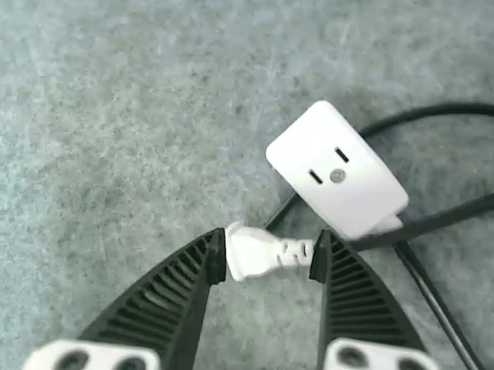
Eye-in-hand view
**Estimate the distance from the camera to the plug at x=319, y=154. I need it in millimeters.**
123 millimeters

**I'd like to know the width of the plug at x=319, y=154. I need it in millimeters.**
29 millimeters

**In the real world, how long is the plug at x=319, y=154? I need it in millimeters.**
48 millimeters

